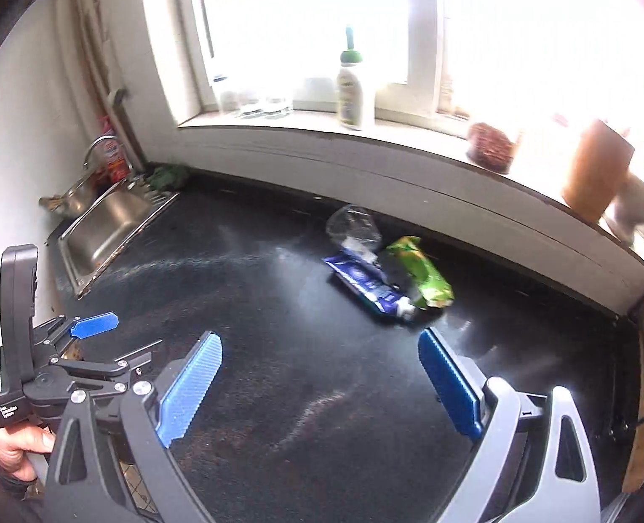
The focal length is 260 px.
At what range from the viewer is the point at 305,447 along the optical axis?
243 mm

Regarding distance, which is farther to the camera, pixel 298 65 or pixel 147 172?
pixel 147 172

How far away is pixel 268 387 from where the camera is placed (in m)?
0.296

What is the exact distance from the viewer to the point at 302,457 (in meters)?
0.235

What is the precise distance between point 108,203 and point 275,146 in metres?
0.797

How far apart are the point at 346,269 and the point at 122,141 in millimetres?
966

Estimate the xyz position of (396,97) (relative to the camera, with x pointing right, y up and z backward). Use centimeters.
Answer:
(11.8, 26.1, -33.9)

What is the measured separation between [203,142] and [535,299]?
30.19 inches

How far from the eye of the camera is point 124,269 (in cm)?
45.2

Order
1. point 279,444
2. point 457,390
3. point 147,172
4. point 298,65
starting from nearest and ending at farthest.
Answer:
point 457,390 < point 279,444 < point 298,65 < point 147,172

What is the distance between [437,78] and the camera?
0.282 metres

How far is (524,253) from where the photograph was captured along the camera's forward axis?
0.314m

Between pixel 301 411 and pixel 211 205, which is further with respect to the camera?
pixel 211 205

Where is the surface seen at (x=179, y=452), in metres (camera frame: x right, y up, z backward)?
(-0.188, -0.253, -0.231)

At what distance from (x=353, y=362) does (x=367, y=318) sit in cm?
6.8

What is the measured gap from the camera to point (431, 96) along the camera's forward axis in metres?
0.308

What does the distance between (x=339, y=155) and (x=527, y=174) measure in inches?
11.62

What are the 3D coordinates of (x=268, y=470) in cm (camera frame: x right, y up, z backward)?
(-6.3, -24.5, -22.4)

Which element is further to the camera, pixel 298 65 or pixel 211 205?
pixel 211 205

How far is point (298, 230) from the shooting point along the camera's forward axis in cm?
47.4

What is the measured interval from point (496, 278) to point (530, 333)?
0.113m

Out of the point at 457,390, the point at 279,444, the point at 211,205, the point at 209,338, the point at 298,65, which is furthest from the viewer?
the point at 211,205

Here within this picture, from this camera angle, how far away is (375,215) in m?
0.427
